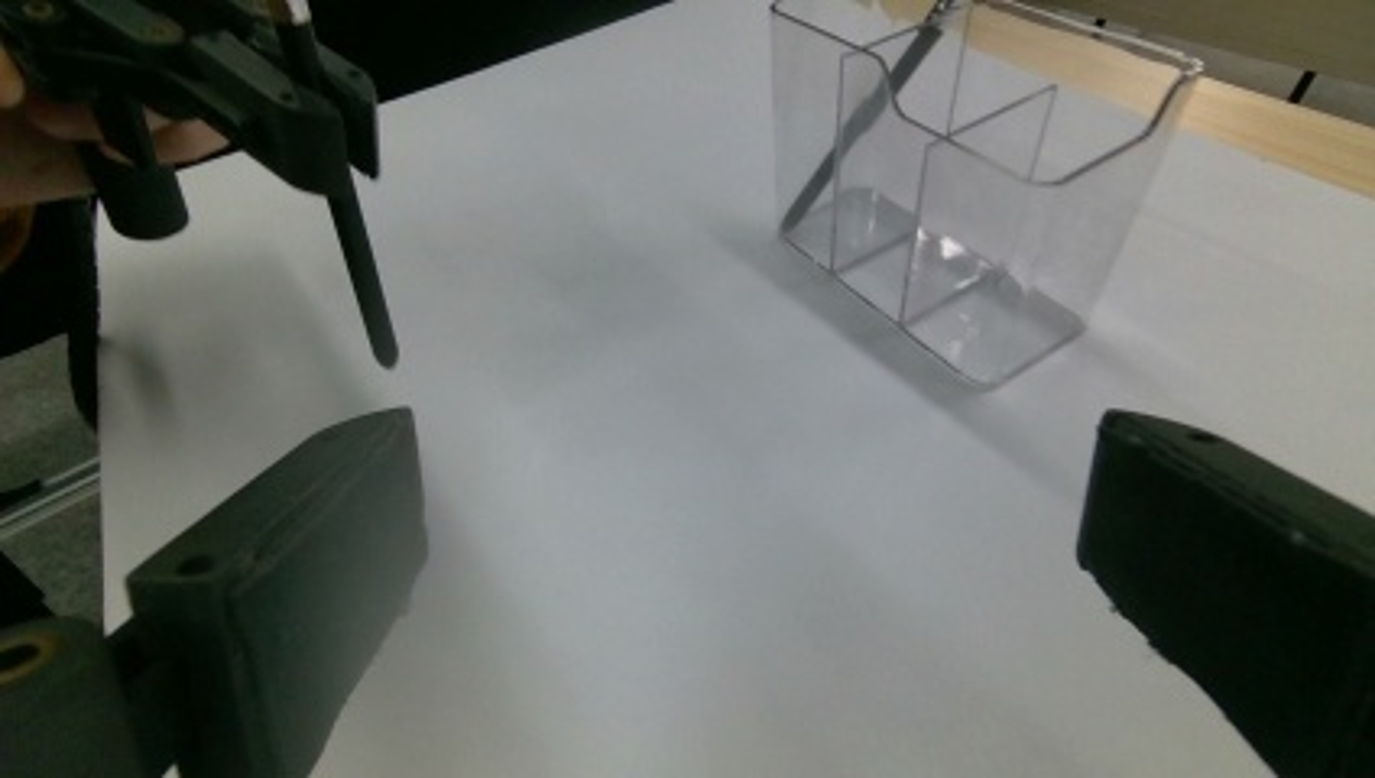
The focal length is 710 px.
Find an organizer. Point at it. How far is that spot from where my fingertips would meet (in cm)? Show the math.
Where the fingertips would meet: at (742, 428), depth ~ 11.2 cm
Organizer: at (977, 115), depth ~ 26.3 cm
Forward = object depth - fingertip depth = 26.3 - 11.2 = 15.1 cm
Right of the fingertips ~ 10.0 cm
Down from the fingertips ~ -10.9 cm
Distance = sqrt(forward**2 + right**2 + down**2) = sqrt(15.1**2 + 10.0**2 + (-10.9)**2) = 21.1 cm
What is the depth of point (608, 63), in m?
0.476
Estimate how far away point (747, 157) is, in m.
0.376
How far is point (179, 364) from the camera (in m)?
0.314
